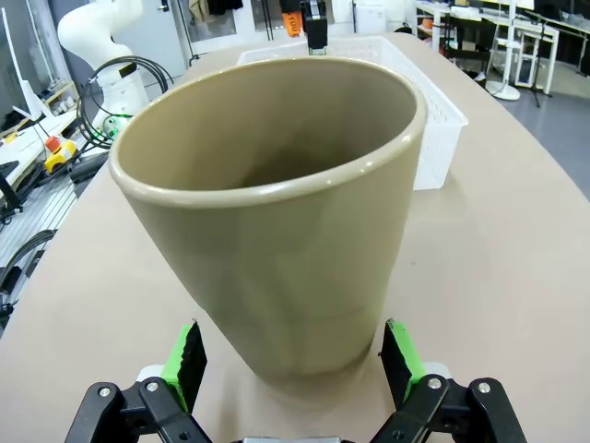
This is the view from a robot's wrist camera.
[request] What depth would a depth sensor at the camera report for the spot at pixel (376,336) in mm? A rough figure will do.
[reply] 202 millimeters
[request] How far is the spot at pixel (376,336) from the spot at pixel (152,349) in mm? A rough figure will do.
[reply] 153 millimeters
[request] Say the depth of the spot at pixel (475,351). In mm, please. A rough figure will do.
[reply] 183 millimeters
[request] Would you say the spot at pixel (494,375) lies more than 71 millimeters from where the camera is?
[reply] yes
